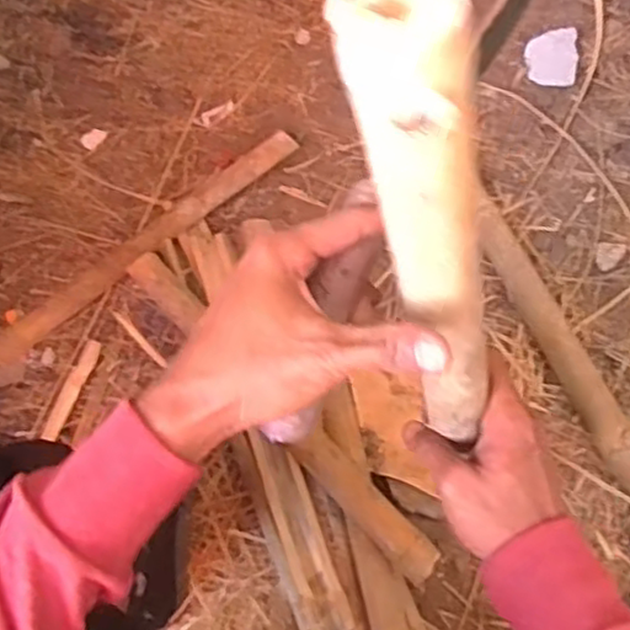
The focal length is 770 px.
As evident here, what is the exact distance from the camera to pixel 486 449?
0.43 m

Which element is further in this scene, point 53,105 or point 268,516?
point 53,105

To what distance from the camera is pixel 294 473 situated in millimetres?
765

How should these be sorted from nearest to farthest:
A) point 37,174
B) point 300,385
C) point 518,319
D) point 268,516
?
point 300,385 → point 268,516 → point 518,319 → point 37,174

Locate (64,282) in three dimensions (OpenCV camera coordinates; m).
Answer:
(-0.301, -0.039, 0.928)

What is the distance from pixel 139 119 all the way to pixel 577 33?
585mm

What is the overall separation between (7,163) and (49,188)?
66mm

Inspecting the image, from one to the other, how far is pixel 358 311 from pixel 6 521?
17.8 centimetres

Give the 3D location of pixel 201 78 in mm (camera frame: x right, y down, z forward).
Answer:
(-152, -317, 1026)

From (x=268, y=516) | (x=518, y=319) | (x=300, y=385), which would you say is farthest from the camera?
(x=518, y=319)

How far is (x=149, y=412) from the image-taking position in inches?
12.49

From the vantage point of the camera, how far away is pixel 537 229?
2.980 feet

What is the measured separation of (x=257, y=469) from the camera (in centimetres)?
76.3

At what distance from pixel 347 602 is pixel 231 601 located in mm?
115

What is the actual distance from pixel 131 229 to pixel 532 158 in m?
0.50

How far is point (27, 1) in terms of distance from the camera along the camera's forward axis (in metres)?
1.05

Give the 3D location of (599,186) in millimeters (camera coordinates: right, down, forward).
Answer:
(345, -156, 926)

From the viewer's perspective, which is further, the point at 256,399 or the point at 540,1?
the point at 540,1

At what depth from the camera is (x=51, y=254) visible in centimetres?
93.5

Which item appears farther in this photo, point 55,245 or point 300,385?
point 55,245

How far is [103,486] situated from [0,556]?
0.05 m

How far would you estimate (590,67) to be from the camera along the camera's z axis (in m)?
0.98

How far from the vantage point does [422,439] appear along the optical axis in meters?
0.45
